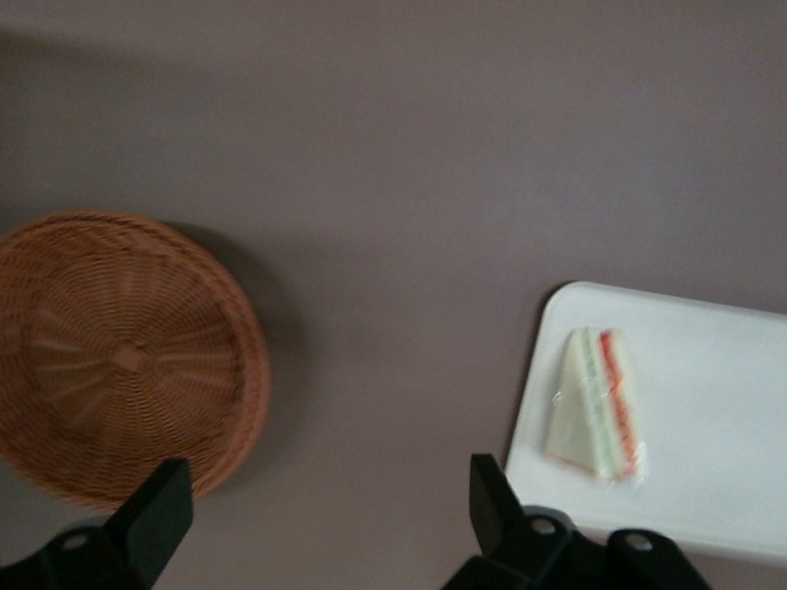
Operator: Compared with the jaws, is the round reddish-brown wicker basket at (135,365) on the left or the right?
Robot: Left
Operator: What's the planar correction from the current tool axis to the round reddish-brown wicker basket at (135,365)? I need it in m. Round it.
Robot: 0.25 m left, 0.06 m down
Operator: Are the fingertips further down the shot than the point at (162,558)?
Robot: No
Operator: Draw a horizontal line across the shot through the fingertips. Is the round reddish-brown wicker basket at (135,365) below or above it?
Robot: Above
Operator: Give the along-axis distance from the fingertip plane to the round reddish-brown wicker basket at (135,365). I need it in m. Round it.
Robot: 0.31 m
